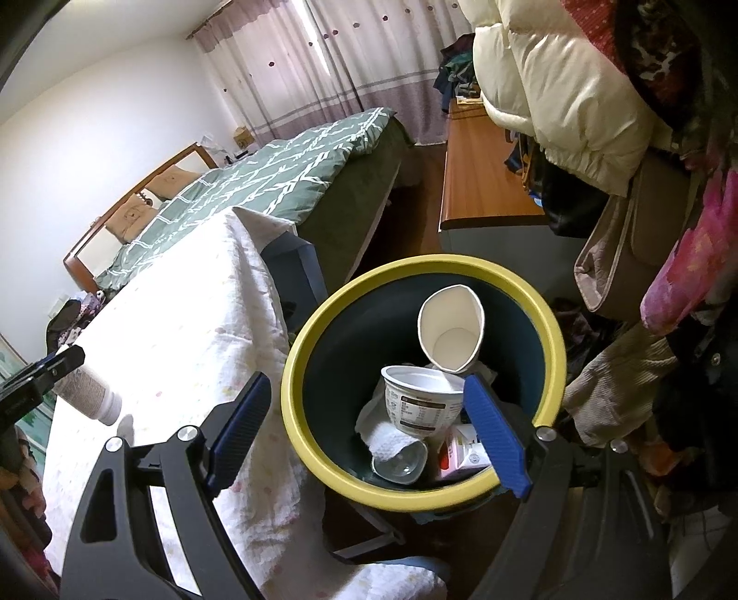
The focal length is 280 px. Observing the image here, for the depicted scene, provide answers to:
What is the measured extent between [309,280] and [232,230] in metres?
0.25

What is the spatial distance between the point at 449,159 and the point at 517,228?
395 millimetres

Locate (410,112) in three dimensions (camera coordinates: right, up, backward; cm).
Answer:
(42.9, 184.6, -229.9)

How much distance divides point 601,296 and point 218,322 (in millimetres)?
389

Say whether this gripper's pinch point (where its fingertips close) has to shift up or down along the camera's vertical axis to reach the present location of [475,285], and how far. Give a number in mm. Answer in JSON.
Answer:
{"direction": "up", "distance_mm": 53}

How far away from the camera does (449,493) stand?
13.5 cm

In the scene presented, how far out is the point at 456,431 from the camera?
24.6 cm

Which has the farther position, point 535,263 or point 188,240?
point 535,263

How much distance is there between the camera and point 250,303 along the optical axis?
31.9cm

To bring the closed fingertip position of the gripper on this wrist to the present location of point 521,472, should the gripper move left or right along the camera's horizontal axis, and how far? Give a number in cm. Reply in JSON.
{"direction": "right", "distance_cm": 4.3}

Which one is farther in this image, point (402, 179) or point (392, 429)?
point (402, 179)

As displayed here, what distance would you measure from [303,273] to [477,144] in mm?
712

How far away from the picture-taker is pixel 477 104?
1.22 meters

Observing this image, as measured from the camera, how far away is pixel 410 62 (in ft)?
6.30

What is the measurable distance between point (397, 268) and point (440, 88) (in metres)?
2.12

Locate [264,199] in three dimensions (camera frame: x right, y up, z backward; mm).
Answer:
(-392, 395, -995)

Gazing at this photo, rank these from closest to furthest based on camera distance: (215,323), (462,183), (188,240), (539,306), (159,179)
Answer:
(539,306)
(215,323)
(188,240)
(462,183)
(159,179)

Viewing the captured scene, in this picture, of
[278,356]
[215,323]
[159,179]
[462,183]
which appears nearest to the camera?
[215,323]

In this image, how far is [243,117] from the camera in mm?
2697

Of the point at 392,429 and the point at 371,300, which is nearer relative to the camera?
the point at 392,429

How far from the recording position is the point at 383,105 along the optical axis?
7.580ft

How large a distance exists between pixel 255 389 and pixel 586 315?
2.254ft

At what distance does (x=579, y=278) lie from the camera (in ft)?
0.83

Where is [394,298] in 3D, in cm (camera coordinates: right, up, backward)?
(3.0, 0.4, -30.8)

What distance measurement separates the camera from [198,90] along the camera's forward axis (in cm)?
224.5

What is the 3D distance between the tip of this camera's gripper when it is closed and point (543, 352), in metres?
0.15

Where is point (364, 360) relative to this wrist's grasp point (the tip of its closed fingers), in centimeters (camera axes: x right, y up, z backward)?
(-0.3, -3.1, -19.5)
